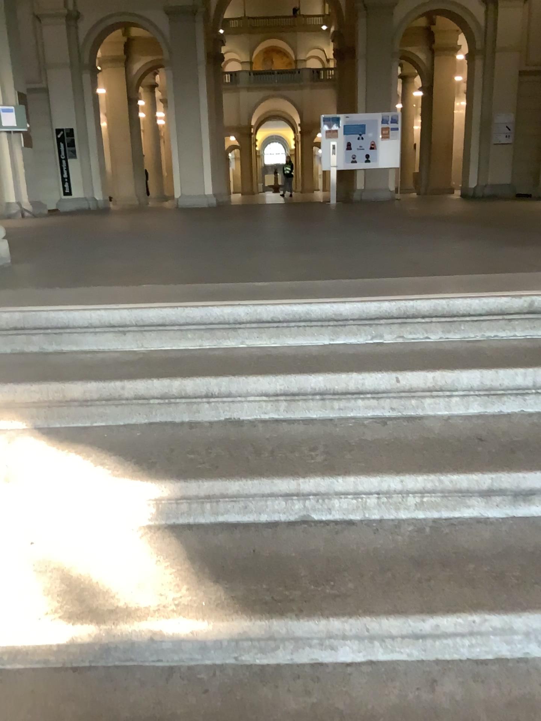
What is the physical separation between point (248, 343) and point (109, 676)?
1.02 metres

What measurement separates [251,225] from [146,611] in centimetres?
366

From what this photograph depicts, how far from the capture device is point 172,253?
10.8 feet

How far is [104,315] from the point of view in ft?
6.36

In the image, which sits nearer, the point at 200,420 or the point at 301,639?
the point at 301,639

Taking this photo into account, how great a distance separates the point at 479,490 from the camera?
143 centimetres

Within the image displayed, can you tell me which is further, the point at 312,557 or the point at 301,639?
the point at 312,557

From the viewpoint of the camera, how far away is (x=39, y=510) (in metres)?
1.50

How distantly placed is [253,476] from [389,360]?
574 millimetres

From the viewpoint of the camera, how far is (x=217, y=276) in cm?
250

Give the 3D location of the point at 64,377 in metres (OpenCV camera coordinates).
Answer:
(-0.59, 0.07, 1.74)

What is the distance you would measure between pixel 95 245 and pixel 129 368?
2.25 m

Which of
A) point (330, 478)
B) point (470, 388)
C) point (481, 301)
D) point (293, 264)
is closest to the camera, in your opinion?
point (330, 478)

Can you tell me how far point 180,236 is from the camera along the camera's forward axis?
4.04 meters

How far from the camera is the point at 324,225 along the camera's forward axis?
445cm

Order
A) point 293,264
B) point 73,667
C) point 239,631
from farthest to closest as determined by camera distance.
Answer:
point 293,264, point 73,667, point 239,631

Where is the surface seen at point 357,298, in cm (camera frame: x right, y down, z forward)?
(29, -18, 197)

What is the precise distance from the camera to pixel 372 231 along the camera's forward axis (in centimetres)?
402

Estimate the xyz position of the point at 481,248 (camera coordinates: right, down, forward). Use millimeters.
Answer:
(1098, -541, 3107)

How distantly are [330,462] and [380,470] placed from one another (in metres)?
0.12

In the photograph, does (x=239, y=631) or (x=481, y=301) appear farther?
(x=481, y=301)

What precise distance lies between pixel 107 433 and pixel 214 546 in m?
0.47

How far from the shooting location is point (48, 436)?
163 cm
